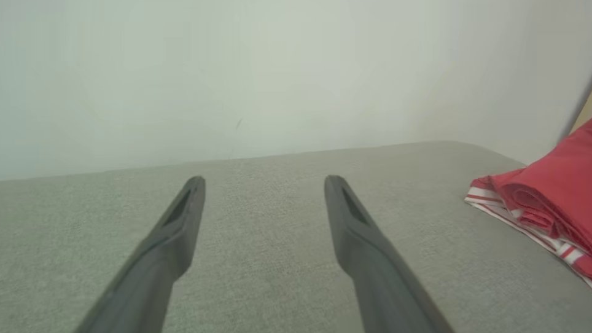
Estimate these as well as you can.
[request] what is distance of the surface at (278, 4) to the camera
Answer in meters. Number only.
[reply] 0.490
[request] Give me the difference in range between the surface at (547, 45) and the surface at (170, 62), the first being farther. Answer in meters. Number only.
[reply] 0.415
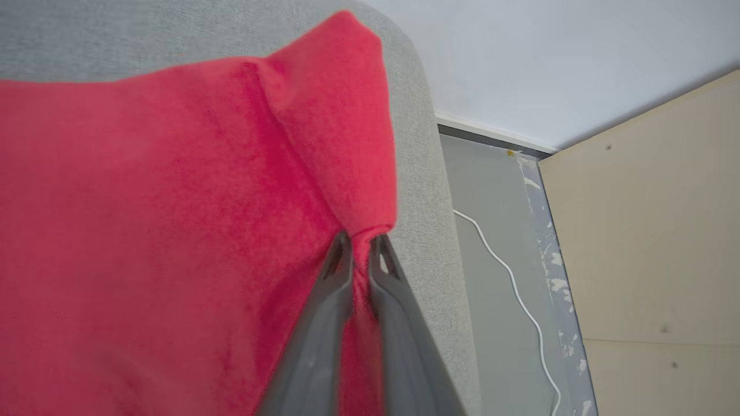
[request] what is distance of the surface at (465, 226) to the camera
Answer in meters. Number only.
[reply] 0.739
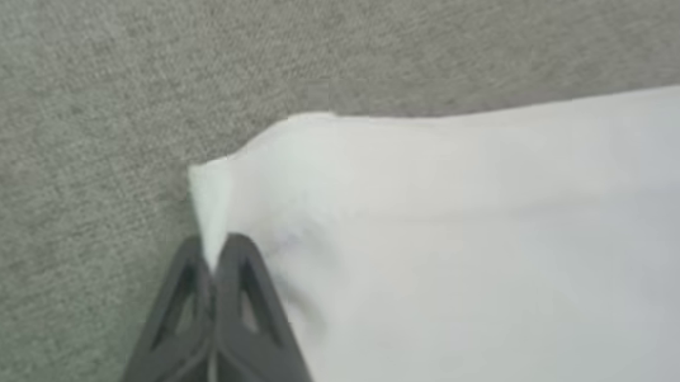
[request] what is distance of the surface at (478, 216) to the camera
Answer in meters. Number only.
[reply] 0.127
